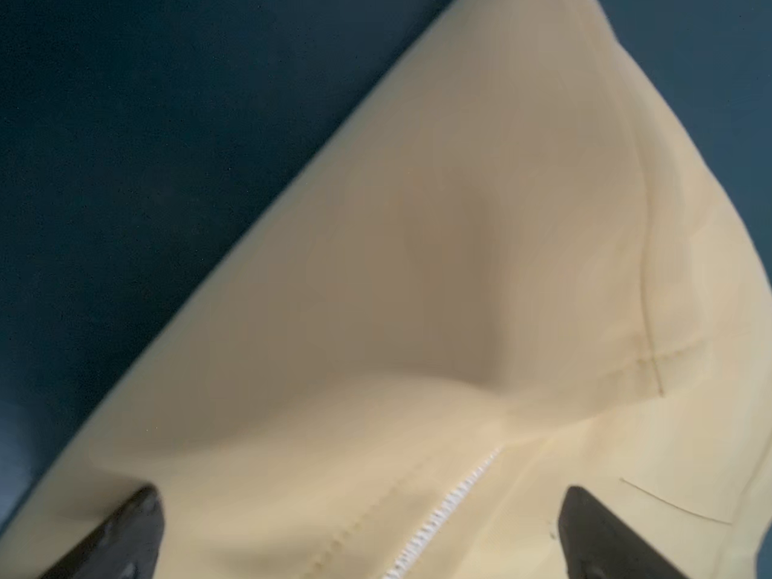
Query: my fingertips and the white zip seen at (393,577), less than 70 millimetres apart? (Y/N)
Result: Y
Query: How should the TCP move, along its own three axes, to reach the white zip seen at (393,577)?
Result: 12 millimetres to the right, 46 millimetres down, 14 millimetres forward
